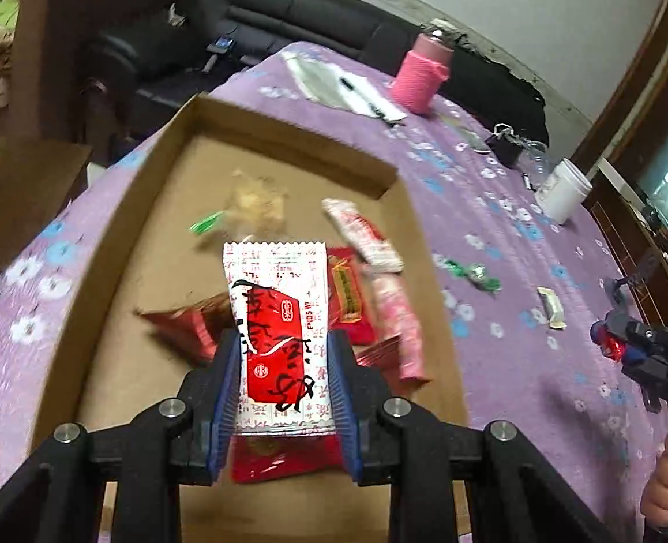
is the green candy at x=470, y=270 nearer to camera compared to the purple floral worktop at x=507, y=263 yes
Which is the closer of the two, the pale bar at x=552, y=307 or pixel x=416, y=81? The pale bar at x=552, y=307, by the look of it.
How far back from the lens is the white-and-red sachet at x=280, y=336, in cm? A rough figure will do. I'd estimate 12 cm.
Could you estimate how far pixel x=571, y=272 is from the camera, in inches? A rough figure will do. Roughly 19 in from the viewpoint.
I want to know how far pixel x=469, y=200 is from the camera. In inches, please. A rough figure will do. 18 in.
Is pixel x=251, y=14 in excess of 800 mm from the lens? yes
